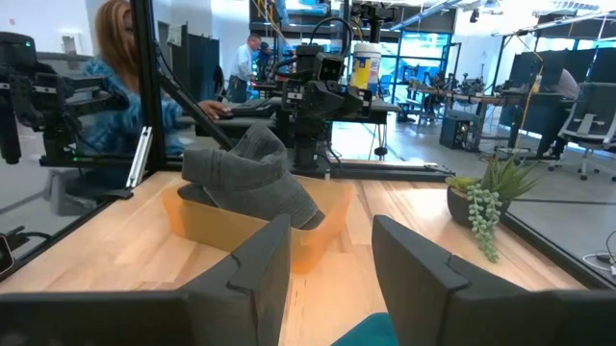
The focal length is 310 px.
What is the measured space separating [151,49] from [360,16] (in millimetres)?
807

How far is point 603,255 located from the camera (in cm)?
205.4

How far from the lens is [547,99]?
3.479 m

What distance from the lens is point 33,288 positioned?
1.168 ft

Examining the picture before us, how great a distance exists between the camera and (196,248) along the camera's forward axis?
1.480 ft

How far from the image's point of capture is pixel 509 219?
0.554 meters

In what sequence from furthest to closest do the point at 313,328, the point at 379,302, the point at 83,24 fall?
1. the point at 83,24
2. the point at 379,302
3. the point at 313,328

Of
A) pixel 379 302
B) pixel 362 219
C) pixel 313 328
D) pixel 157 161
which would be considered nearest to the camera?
pixel 313 328

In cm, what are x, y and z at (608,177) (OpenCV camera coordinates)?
(355.4, 3.2, 363.8)

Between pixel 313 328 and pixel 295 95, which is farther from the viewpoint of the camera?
pixel 295 95

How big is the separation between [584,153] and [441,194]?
4.102 meters

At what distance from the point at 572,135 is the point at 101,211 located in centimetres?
418.6

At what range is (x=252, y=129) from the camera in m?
0.519

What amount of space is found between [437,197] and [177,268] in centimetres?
54.0

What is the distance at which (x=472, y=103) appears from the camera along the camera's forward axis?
4002 mm

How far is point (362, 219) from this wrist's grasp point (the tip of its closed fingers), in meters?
0.469

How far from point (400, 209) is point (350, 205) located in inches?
3.91

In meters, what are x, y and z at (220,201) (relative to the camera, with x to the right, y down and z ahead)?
(-0.116, 0.036, 0.426)

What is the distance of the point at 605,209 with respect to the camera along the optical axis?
2818 mm

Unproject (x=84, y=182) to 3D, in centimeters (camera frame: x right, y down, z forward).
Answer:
(-54.0, 1.8, 75.5)

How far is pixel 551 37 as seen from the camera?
4.084 m

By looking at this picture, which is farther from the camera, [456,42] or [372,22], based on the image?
[456,42]

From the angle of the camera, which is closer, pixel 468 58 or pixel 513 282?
pixel 513 282

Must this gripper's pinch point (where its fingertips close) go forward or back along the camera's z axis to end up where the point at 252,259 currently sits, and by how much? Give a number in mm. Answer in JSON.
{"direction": "back", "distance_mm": 38}

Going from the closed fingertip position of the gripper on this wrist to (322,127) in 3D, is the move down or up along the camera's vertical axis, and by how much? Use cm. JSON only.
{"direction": "up", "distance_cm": 13.0}

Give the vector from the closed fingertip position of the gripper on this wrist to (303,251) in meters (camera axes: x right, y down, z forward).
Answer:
(-0.014, 0.078, 0.286)

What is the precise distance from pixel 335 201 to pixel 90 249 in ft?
1.221
